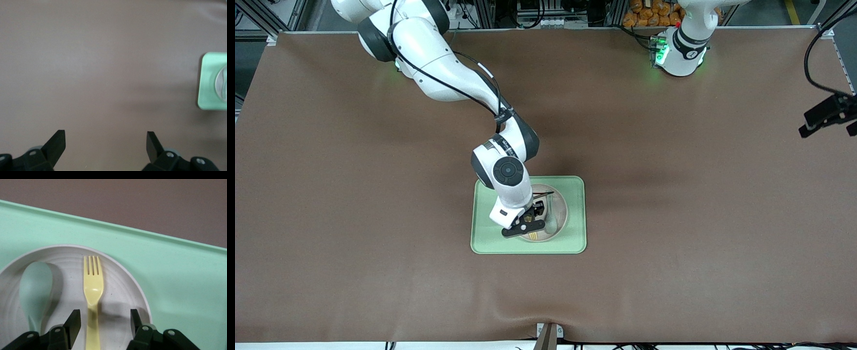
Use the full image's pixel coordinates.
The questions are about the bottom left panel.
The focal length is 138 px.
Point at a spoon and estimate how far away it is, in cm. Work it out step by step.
Pixel: (35, 290)
Edge pixels: (29, 324), (40, 261)
Apparent span = sqrt((40 - 29)^2 + (324 - 261)^2) = 64 px
Physical span: about 7.2 cm
Distance from the camera = focal length * physical span / apparent span = 138 * 7.2 / 64 = 15.5 cm
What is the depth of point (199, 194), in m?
0.185
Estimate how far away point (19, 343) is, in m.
0.096
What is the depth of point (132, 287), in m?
0.169
